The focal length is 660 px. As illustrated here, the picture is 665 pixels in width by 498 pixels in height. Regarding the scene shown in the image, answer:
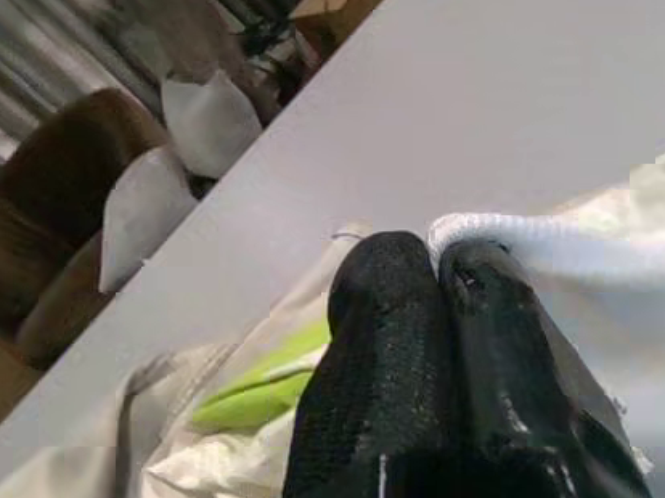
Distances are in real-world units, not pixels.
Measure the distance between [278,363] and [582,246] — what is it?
20.0 centimetres

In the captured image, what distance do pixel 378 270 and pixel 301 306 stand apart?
11.04 inches

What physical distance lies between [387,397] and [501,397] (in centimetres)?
1.1

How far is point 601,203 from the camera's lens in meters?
0.239

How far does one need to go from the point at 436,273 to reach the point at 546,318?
0.019m

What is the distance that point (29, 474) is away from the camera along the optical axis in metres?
0.364

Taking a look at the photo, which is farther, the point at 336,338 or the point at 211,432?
the point at 211,432

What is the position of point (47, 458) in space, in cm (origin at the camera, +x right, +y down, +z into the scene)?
(-15.1, 11.2, 36.4)

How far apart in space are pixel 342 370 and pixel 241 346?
0.853ft

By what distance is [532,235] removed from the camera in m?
0.094

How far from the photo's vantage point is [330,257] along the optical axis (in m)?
0.379

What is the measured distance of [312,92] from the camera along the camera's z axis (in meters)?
0.652

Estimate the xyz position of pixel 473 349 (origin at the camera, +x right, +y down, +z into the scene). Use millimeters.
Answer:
(15, 10, 68)

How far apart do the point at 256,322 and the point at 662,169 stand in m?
0.271

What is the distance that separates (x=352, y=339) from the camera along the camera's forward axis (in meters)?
0.073

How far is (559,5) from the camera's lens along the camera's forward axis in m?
0.438

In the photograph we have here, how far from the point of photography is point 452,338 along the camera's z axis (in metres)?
0.074

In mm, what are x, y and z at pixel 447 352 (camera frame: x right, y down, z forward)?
(12, 11, 70)

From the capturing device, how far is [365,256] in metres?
0.090
